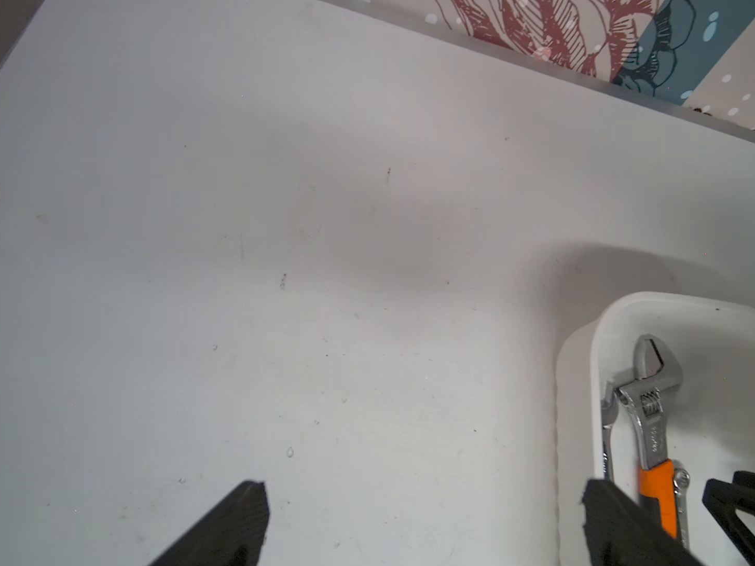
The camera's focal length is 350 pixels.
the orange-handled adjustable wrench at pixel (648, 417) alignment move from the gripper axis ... right: 0.173 meters; down: 0.114 meters
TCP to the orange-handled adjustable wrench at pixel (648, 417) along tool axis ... 0.140 meters
